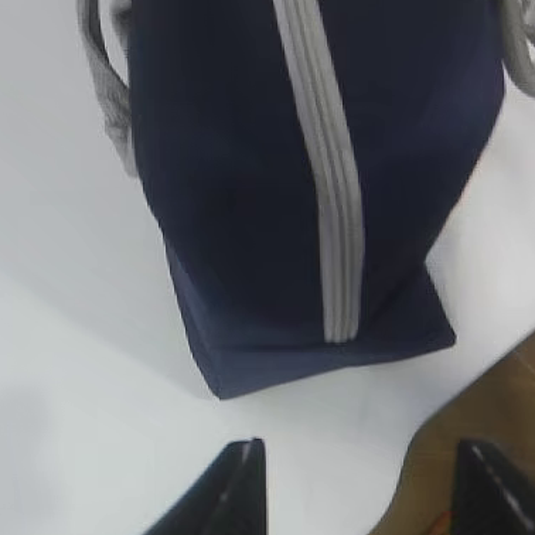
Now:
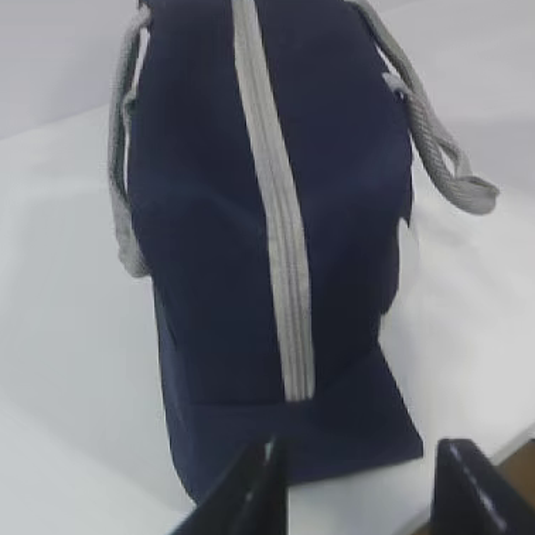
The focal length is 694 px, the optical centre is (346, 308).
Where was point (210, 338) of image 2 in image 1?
[243, 299]
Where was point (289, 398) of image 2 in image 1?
[329, 339]
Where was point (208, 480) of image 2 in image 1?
[235, 385]
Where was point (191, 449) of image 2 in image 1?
[218, 368]
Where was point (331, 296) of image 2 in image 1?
[386, 251]
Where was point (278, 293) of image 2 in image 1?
[326, 259]
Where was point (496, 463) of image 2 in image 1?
[524, 338]
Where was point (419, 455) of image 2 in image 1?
[451, 343]
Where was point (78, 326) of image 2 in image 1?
[55, 162]
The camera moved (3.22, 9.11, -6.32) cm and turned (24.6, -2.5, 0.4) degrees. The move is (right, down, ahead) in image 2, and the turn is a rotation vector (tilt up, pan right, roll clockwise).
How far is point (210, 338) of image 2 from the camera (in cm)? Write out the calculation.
Same point in image 1: (243, 299)
Lens distortion: small
Corrected for the turn = (243, 299) rotated by (-24.6, 2.5, -0.4) degrees = (267, 615)
Disparity in y = 615 - 338 = 277 px
Pixels from centre = 615 - 308 = 307 px
Depth = (focal length · move down - pixels from centre · move ahead) / disparity = (694 · 9.11 - 307 · (-6.32)) / 277 = (6322.34 - (-1940.24)) / 277 = 8262.58 / 277 = 29.8 cm
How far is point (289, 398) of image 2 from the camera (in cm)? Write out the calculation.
Same point in image 1: (329, 339)
Lens distortion: small
Corrected for the turn = (329, 339) rotated by (-24.6, 2.5, -0.4) degrees = (361, 664)
Disparity in y = 664 - 398 = 266 px
Pixels from centre = 664 - 308 = 356 px
Depth = (focal length · move down - pixels from centre · move ahead) / disparity = (694 · 9.11 - 356 · (-6.32)) / 266 = (6322.34 - (-2249.92)) / 266 = 8572.26 / 266 = 32.2 cm
